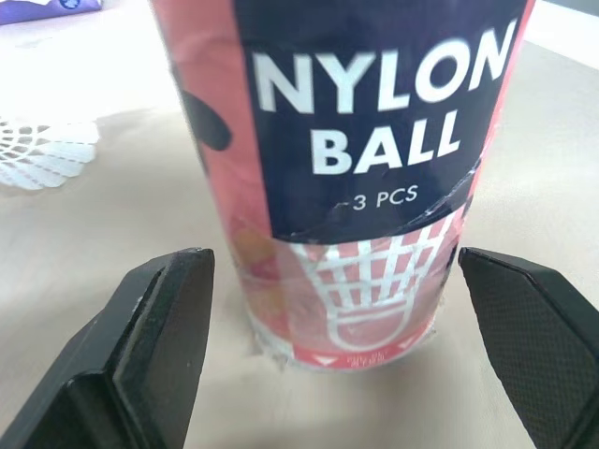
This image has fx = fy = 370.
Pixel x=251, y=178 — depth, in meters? That's 0.065 meters.
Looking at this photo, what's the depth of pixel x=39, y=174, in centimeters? 18.4 centimeters or so.
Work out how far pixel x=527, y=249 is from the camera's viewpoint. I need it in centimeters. Somewhere near 12.4 centimeters.
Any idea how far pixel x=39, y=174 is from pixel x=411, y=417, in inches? Somewhere around 7.9 inches.
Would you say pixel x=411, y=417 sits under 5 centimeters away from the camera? no
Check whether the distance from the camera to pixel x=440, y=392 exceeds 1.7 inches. yes
